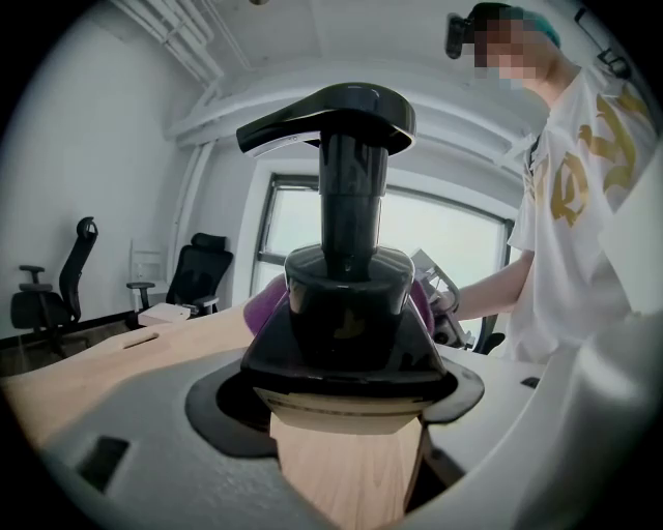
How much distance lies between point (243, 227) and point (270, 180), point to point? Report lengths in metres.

0.59 m

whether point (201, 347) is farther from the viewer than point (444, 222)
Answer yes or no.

no

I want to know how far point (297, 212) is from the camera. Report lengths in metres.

1.51 m

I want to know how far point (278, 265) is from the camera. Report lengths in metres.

1.51 m

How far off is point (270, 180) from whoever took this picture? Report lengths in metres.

1.45 m

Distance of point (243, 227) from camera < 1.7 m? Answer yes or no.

yes

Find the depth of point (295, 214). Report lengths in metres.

1.51 m

